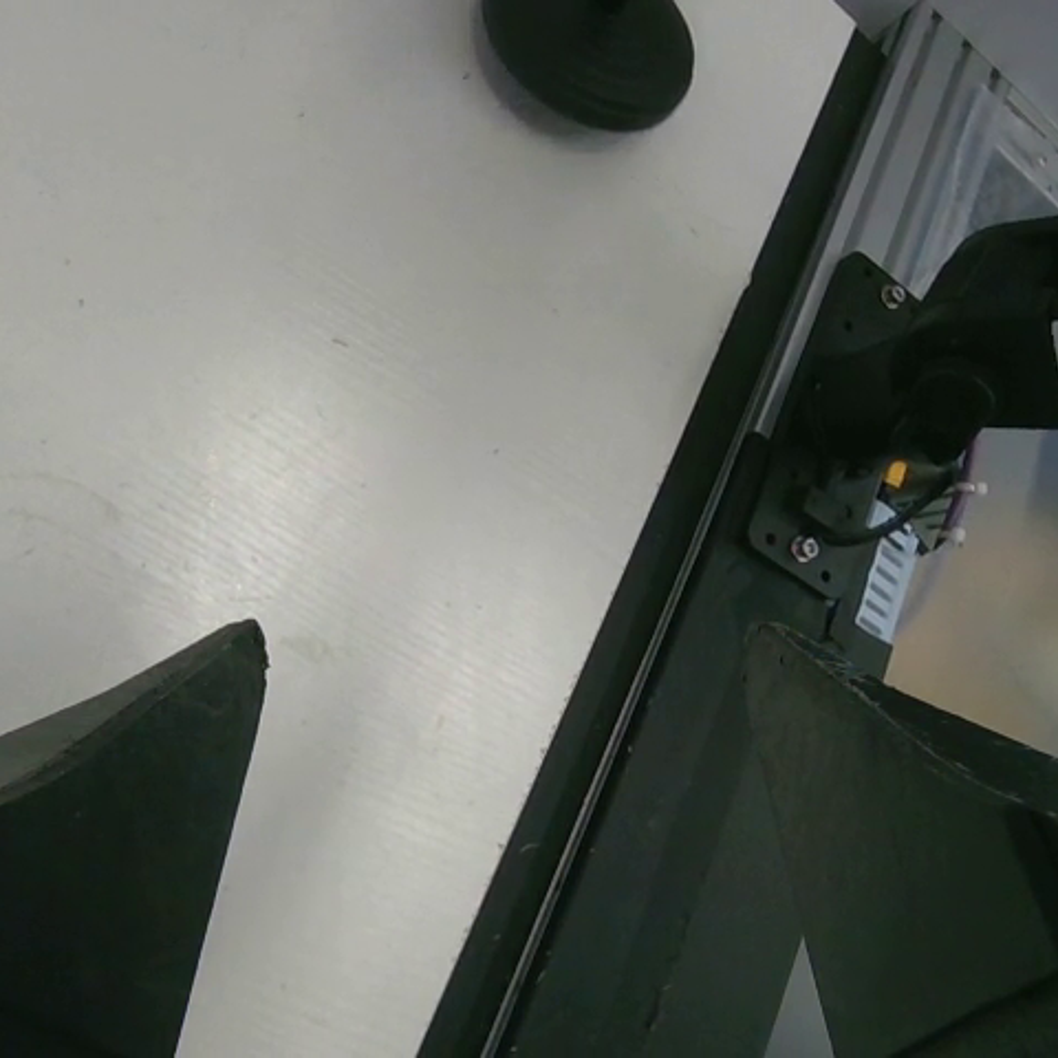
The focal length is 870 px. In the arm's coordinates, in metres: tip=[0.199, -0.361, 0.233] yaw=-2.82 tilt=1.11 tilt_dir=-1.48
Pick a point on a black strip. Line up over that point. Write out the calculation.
Black strip: pixel (474, 992)
Going straight down, the gripper lands at: (279, 670)
Error right in the image: about 0.087 m
Error up in the image: about -0.134 m
Image right, in the arm's axes = (cos(yaw), sin(yaw)) = (cos(-2.82), sin(-2.82)) = (-0.949, -0.316)
Image up, in the arm's axes = (-sin(yaw), cos(yaw)) = (0.316, -0.949)
Move = error right * image right + error up * image up = 0.087 * (-0.949, -0.316) + (-0.134) * (0.316, -0.949) = (-0.125, 0.100) m
New position = tip + move = (0.199, -0.361) + (-0.125, 0.100) = (0.074, -0.261) m
Distance to move = sqrt((-0.125)^2 + 0.100^2) = 0.160 m
Lined up to begin with (within 0.02 m)? 0.160 >= 0.02, so no
